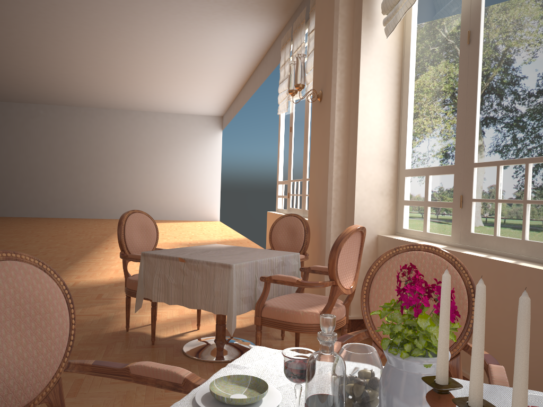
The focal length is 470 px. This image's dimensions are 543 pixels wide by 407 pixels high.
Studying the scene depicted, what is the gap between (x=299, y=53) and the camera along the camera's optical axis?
663 cm

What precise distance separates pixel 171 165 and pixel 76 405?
51.5 feet

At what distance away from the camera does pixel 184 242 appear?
999 cm

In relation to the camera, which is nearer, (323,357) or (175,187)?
(323,357)

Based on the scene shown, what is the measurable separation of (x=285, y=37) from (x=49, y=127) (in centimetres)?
1224

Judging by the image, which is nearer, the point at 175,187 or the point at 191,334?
the point at 191,334

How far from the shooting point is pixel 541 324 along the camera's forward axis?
205 cm

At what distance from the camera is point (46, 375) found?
46.8 inches

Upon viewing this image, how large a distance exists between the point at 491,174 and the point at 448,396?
2312 mm

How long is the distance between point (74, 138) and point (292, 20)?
39.0ft

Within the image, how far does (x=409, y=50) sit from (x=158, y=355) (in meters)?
2.86

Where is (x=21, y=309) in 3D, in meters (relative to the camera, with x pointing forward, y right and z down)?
(1.13, -0.60, 0.24)

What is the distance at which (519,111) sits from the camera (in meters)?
2.43

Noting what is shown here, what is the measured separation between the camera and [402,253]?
166 centimetres

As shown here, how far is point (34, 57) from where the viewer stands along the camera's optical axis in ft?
34.8

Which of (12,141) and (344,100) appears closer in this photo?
(344,100)

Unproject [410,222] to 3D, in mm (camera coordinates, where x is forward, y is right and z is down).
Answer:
(3519, 1038, 98)

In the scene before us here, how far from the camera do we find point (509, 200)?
2.48 meters

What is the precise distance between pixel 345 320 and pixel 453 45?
6.18 ft

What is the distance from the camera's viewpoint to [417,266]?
1.61 m

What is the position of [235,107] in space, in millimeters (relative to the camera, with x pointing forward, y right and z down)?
(14265, -1086, -3077)

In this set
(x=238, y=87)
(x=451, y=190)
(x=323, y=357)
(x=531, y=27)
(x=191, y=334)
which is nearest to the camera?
(x=323, y=357)

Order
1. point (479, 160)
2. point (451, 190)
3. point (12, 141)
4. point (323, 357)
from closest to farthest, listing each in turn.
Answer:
point (323, 357) → point (479, 160) → point (451, 190) → point (12, 141)
